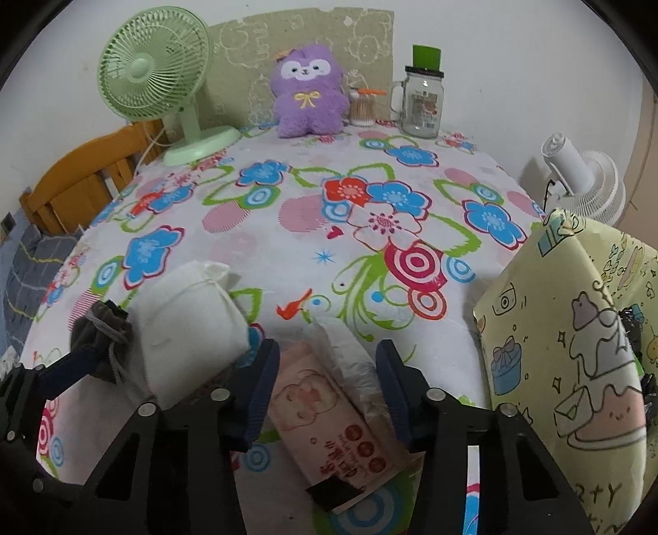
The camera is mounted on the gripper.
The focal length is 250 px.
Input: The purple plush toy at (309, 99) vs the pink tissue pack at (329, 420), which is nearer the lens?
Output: the pink tissue pack
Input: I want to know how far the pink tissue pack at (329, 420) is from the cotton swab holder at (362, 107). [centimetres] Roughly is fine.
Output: approximately 51 centimetres
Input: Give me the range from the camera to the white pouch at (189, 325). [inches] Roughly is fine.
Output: approximately 5 inches
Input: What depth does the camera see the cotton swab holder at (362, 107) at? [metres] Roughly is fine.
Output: approximately 0.41 metres
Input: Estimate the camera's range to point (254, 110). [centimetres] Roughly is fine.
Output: approximately 47 centimetres
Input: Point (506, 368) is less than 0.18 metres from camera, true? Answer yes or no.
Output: yes
